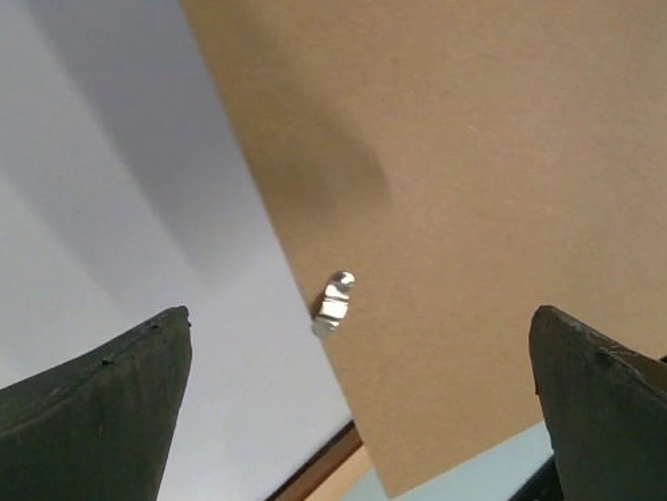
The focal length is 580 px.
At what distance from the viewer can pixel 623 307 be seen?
0.766 feet

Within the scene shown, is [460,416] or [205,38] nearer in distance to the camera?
[205,38]

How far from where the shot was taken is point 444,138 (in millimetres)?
177

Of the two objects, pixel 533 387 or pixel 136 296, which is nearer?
pixel 533 387

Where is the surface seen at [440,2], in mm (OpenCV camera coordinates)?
(30, -70, 161)

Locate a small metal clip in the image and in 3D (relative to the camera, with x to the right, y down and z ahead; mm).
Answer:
[332,299], at (0, 16, 190)

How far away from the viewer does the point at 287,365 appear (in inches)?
13.66

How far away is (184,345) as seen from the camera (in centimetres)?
14.6

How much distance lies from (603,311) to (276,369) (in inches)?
7.44

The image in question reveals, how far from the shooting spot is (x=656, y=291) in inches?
9.30

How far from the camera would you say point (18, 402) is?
3.46 inches

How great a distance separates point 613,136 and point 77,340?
0.899 feet

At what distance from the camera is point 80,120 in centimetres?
31.7

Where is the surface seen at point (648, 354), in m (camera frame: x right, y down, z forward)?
(0.141, 0.047, 0.251)

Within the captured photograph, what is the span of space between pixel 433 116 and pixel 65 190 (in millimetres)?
222

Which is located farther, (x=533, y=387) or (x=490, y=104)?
(x=533, y=387)

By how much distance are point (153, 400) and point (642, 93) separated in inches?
7.17

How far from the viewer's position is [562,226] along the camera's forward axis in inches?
8.11
